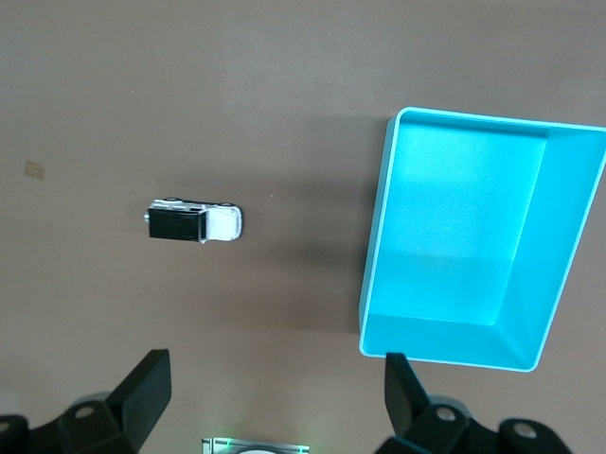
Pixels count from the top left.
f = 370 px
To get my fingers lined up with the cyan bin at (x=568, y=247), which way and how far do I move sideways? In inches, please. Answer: right 13.2 inches
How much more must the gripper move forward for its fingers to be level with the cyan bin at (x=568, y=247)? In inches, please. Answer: about 10.9 inches
